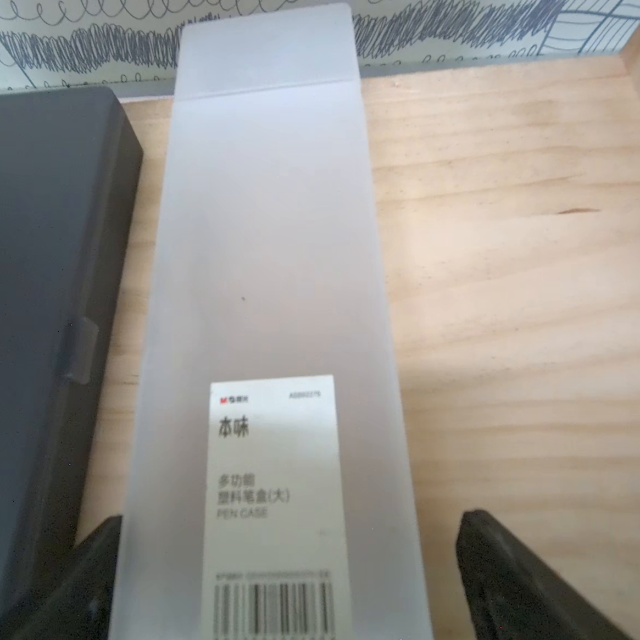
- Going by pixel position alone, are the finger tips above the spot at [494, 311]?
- no
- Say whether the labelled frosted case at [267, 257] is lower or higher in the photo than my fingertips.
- higher
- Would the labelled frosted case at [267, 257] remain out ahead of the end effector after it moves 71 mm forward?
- no
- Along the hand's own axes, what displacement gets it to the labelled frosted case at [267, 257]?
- left: 8 mm; up: 54 mm; forward: 47 mm
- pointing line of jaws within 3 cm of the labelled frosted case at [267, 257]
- no
